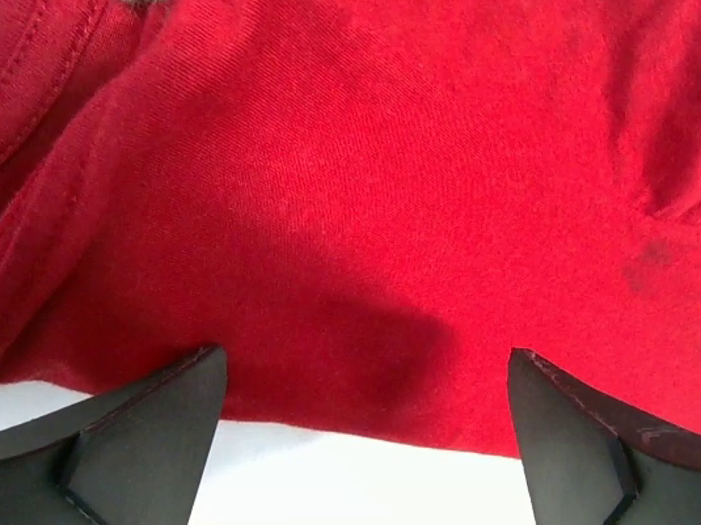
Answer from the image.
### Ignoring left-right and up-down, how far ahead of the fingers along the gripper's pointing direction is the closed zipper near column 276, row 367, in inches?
can't see any closed zipper

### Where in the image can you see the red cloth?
column 404, row 204

